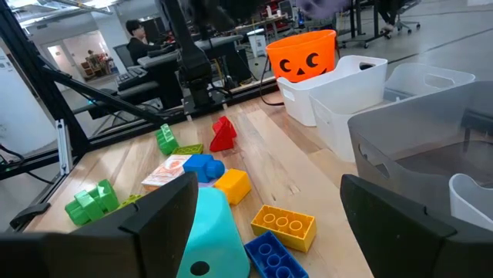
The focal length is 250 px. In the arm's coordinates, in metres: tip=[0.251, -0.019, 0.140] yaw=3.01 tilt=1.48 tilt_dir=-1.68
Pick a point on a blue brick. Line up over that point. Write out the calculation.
Blue brick: pixel (276, 263)
Spot straight below the gripper: below the picture
Gap right in the picture ≈ -0.019 m
Gap up in the picture ≈ 0.070 m
Picture right, in the arm's axes = (cos(yaw), sin(yaw)) = (cos(3.01), sin(3.01)) = (-0.991, 0.131)
Picture up, in the arm's axes = (-sin(yaw), cos(yaw)) = (-0.131, -0.991)
Move = gap right × picture right + gap up × picture up = -0.019 × (-0.991, 0.131) + 0.070 × (-0.131, -0.991) = (0.010, -0.072) m
Goal = tip + move = (0.251, -0.019) + (0.010, -0.072) = (0.261, -0.091) m
Length of the move = √(0.010² + (-0.072)²) = 0.073 m
Lined up before the move (within 0.02 m)? 0.073 ≥ 0.02, so no
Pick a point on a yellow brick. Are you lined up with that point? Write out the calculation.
Yellow brick: pixel (233, 182)
Spot straight below the gripper: below the picture
Gap right in the picture ≈ -0.063 m
Gap up in the picture ≈ 0.195 m
Picture right, in the arm's axes = (cos(yaw), sin(yaw)) = (cos(3.01), sin(3.01)) = (-0.991, 0.131)
Picture up, in the arm's axes = (-sin(yaw), cos(yaw)) = (-0.131, -0.991)
Move = gap right × picture right + gap up × picture up = -0.063 × (-0.991, 0.131) + 0.195 × (-0.131, -0.991) = (0.037, -0.201) m
Goal = tip + move = (0.251, -0.019) + (0.037, -0.201) = (0.288, -0.220) m
Length of the move = √(0.037² + (-0.201)²) = 0.204 m
Lined up (within 0.02 m)? 0.204 ≥ 0.02, so no
